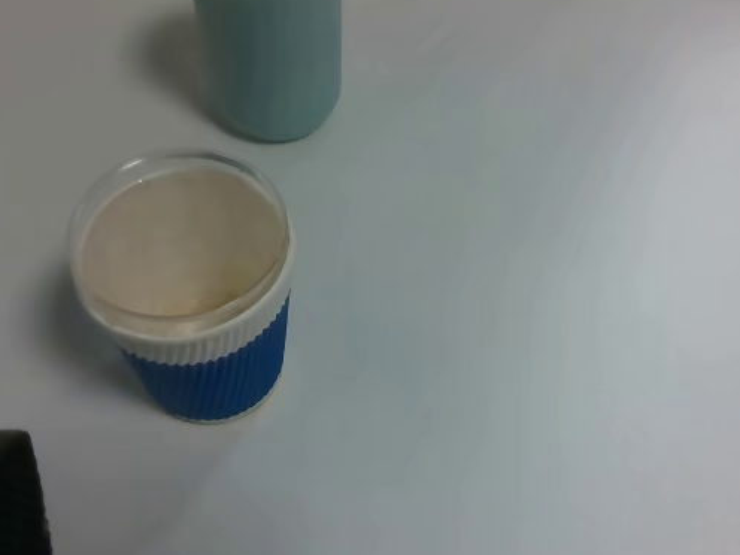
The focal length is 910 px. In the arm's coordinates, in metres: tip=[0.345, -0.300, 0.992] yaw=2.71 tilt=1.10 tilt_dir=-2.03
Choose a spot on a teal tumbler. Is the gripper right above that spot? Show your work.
Teal tumbler: pixel (266, 23)
Going straight down, the gripper lands: below the image
Gap right in the image: about -0.047 m
Gap up in the image: about 0.278 m
Image right, in the arm's axes = (cos(yaw), sin(yaw)) = (cos(2.71), sin(2.71)) = (-0.908, 0.418)
Image up, in the arm's axes = (-sin(yaw), cos(yaw)) = (-0.418, -0.908)
Move = gap right * image right + gap up * image up = -0.047 * (-0.908, 0.418) + 0.278 * (-0.418, -0.908) = (-0.074, -0.272) m
Goal = tip + move = (0.345, -0.300) + (-0.074, -0.272) = (0.271, -0.572) m
Distance to move = sqrt((-0.074)^2 + (-0.272)^2) = 0.282 m
Lined up (within 0.02 m)? 0.282 >= 0.02, so no
